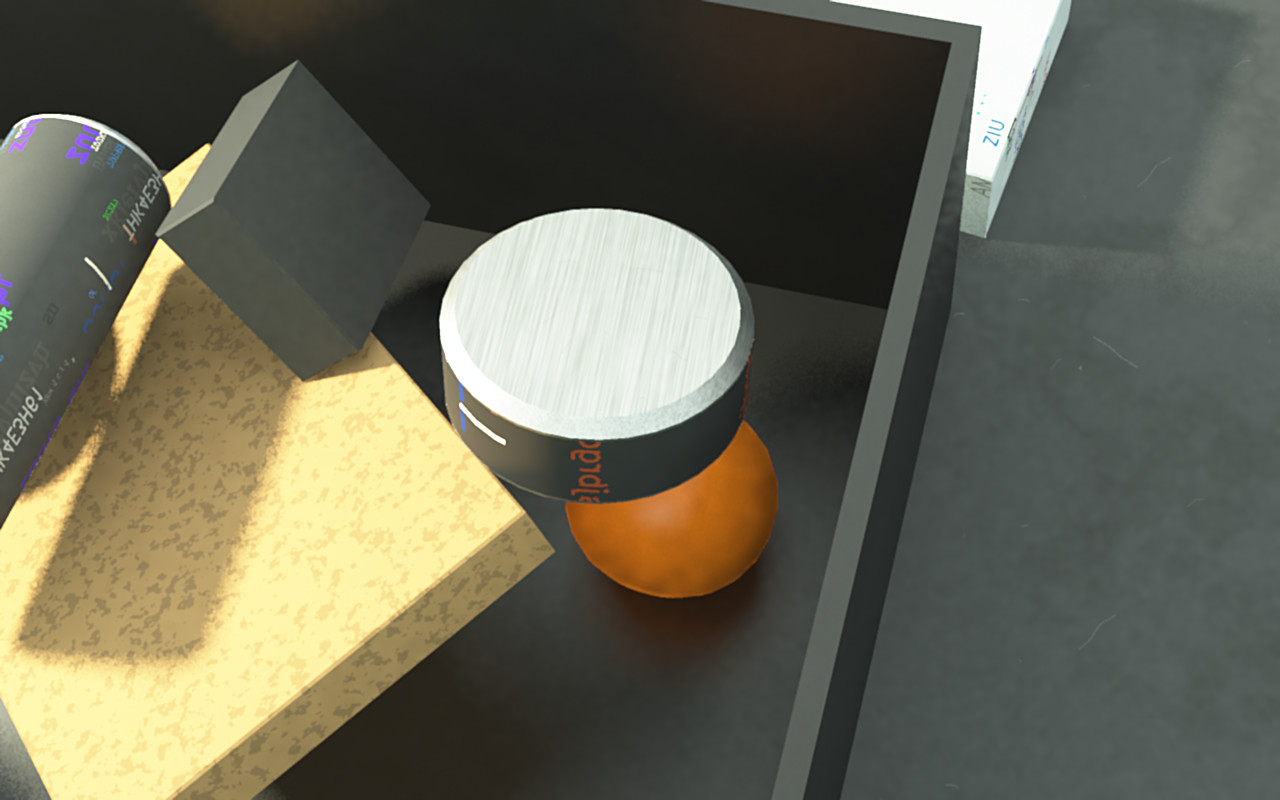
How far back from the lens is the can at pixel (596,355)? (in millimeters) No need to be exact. ~561 millimetres
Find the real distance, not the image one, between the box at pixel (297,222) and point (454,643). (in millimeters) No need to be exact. ~167 millimetres
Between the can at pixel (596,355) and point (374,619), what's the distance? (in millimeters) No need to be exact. ~90 millimetres
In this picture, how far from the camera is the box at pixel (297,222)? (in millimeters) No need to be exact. ~609 millimetres
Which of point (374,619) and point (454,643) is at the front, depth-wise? point (374,619)
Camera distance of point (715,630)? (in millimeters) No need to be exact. ~699 millimetres
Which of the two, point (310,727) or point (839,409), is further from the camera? point (839,409)
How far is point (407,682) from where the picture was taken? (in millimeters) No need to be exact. ~700 millimetres
